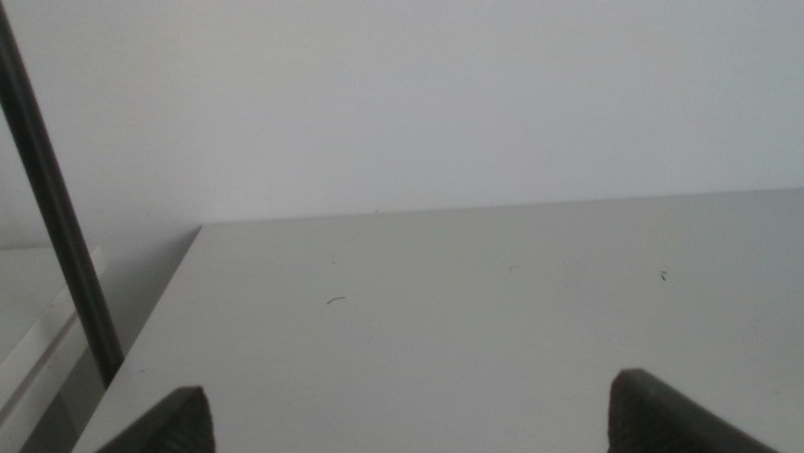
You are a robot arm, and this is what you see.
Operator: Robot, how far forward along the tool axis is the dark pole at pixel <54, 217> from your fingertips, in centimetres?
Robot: 29.6 cm.
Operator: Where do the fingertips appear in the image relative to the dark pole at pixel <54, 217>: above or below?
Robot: Below.
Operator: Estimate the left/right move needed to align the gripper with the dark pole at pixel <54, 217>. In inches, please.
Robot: Left by 8.6 in.
